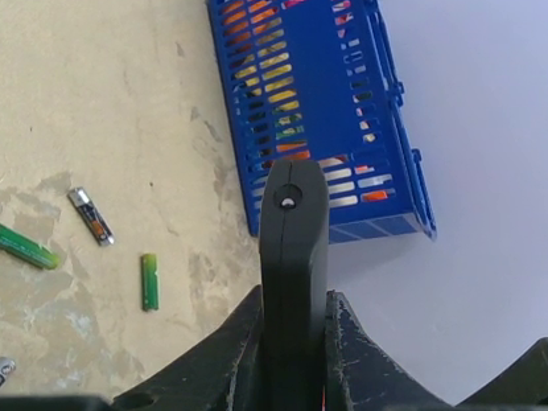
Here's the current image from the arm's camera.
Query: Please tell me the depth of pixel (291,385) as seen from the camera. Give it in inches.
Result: Close to 4.3 in.
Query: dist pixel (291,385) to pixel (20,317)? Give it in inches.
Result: It's about 8.8 in.
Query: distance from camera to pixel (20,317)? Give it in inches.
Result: It's 11.2 in away.
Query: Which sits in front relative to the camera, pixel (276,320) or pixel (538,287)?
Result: The nearer one is pixel (276,320).
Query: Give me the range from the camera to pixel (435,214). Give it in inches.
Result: I'd say 31.9 in.
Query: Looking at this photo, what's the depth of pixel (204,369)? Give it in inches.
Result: Roughly 3.5 in from the viewpoint.
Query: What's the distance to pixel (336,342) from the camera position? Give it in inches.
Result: 3.9 in, roughly.
